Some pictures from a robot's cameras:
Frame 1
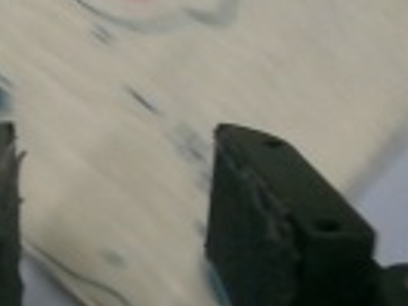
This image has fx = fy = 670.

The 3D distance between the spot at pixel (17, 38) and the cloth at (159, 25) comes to 3.6 centimeters.
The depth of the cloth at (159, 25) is 17.0 centimeters.
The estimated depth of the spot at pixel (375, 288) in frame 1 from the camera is 8.2 centimeters.
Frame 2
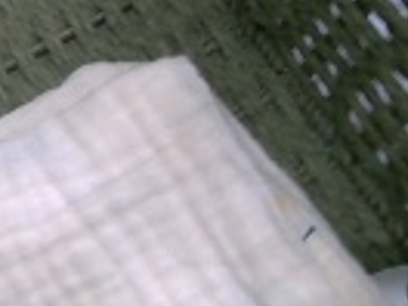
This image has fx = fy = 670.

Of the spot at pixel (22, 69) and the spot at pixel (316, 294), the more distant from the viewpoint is the spot at pixel (22, 69).
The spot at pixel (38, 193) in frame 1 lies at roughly 13.7 centimeters from the camera.
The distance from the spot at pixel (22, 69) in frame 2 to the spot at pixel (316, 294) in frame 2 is 11.0 centimeters.
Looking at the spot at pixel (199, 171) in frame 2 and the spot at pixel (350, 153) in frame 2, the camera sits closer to the spot at pixel (199, 171) in frame 2.
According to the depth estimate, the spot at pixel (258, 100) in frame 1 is 16.8 centimeters from the camera.
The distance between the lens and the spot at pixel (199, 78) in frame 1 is 16.5 centimeters.
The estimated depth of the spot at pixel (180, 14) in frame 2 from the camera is 22.2 centimeters.
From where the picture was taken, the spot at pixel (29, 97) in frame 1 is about 14.9 centimeters away.
